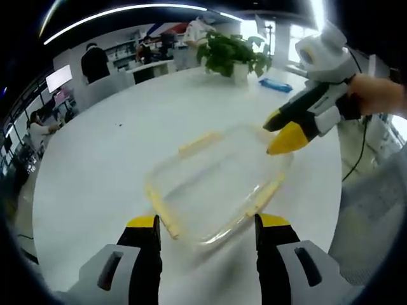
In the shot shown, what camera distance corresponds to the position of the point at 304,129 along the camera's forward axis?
0.12m

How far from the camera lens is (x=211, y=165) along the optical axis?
232 mm

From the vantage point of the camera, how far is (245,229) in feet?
0.51

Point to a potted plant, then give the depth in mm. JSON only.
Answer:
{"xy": [232, 54], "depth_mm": 469}

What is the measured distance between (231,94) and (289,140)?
1.407 feet

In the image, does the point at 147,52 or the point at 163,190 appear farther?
the point at 147,52

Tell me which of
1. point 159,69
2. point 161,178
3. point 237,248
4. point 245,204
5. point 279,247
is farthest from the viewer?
point 159,69

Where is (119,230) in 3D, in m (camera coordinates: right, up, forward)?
(-0.133, -0.117, 0.148)

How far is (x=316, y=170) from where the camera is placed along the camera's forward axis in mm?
211

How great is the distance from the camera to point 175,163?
242 millimetres

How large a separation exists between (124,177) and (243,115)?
33.6 centimetres

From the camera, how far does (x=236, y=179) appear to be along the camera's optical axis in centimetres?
21.0

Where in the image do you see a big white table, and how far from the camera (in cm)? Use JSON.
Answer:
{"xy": [102, 165], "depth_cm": 24.5}

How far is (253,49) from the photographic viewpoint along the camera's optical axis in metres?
0.48

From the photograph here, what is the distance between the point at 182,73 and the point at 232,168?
39.03 inches

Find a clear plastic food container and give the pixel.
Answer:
[216,183]

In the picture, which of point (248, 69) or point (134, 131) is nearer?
point (134, 131)

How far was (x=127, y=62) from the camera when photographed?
8.270 feet

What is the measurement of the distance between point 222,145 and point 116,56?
4.17 m

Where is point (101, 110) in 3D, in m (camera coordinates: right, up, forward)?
(-0.556, 0.224, 0.521)
